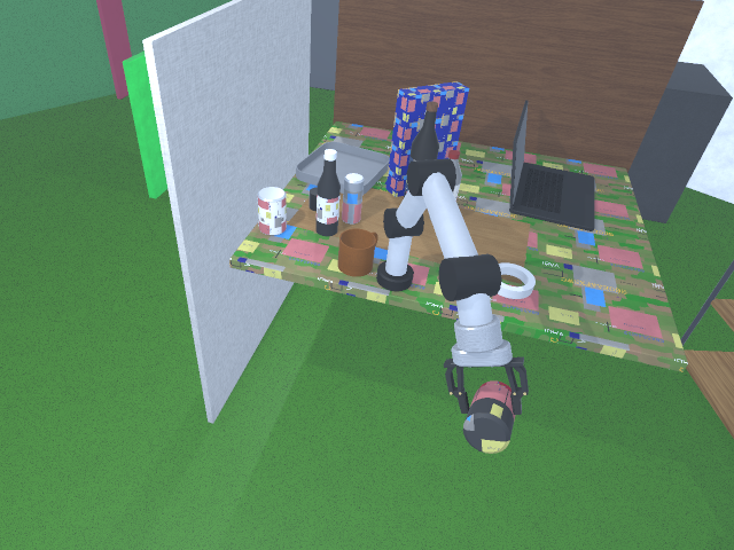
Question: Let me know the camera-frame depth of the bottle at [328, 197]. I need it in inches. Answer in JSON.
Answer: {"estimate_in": 51.8}

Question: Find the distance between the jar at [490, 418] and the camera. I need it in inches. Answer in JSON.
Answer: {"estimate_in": 31.4}

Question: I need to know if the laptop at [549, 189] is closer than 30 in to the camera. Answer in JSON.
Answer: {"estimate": false}

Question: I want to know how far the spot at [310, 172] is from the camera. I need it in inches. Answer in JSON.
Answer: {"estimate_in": 65.3}

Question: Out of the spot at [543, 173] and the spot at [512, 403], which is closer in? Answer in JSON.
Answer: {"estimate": "spot at [512, 403]"}

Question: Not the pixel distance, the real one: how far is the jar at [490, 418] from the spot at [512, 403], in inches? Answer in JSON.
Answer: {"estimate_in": 2.3}

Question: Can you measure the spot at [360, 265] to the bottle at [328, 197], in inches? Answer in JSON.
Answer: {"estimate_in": 8.0}

